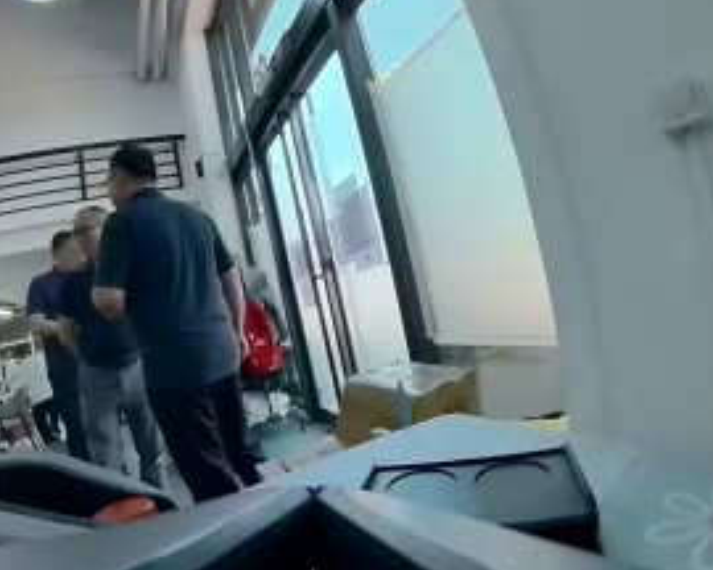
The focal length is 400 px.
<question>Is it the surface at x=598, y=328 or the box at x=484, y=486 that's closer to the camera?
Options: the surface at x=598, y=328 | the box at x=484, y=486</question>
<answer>the box at x=484, y=486</answer>
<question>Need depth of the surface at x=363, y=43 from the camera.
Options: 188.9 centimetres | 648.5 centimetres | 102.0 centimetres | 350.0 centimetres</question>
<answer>188.9 centimetres</answer>
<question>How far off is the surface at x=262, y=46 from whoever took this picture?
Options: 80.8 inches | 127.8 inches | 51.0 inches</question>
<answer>127.8 inches</answer>
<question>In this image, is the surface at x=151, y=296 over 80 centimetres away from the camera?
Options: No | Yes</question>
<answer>Yes</answer>
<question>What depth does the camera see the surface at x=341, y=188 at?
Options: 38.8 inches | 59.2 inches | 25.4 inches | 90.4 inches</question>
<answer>90.4 inches</answer>
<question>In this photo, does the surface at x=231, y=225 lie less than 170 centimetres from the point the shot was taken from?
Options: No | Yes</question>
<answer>No</answer>
